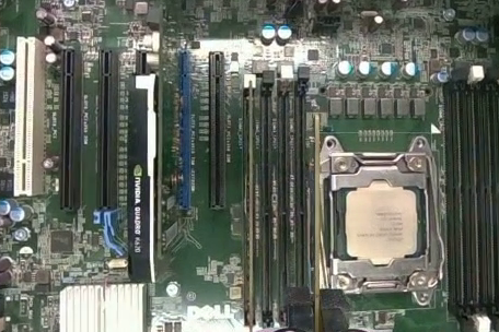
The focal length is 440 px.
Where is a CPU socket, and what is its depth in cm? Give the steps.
Position in the image: (383, 241)
Endpoints: (379, 153), (385, 292)
Size in pixels = √((385 − 379)² + (292 − 153)²) = 139 px
Actual size ≈ 8.2 cm
Distance = focal length × actual size ÷ size in pixels = 440 × 8.2 ÷ 139 = 26.0 cm
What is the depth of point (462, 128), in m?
0.269
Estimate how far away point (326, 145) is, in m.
0.257
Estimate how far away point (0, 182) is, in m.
0.235
